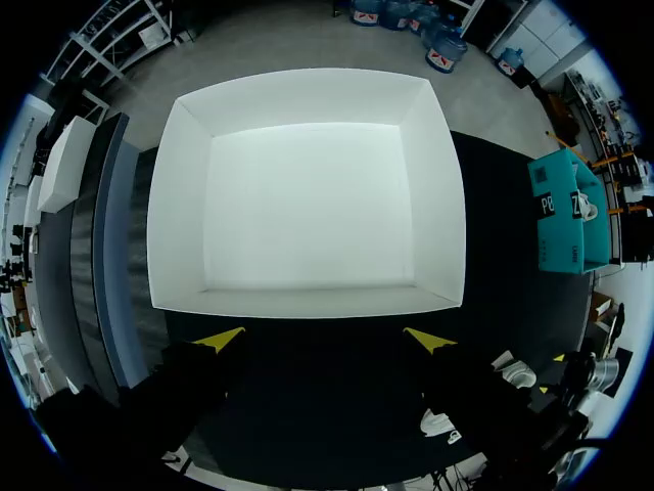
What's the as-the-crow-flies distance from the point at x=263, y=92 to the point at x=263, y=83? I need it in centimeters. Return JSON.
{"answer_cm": 2.1}
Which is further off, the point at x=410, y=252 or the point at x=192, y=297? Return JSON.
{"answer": "point at x=410, y=252"}
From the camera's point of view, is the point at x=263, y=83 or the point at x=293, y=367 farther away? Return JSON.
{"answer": "point at x=293, y=367"}
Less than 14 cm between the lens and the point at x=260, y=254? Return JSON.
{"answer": false}
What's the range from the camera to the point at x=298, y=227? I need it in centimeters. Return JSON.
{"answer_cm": 34.6}
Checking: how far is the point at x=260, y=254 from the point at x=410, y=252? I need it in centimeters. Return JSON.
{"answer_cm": 25.1}
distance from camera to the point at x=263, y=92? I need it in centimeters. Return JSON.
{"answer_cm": 24.9}
